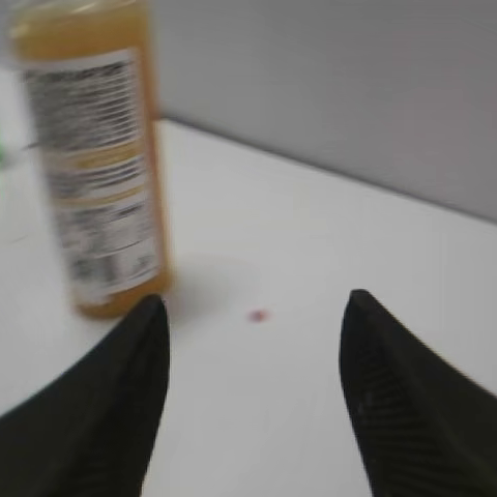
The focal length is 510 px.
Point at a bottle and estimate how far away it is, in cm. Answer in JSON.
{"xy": [84, 52], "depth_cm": 18.2}
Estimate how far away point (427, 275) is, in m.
0.25
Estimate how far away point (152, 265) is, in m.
0.24
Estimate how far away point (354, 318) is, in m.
0.11
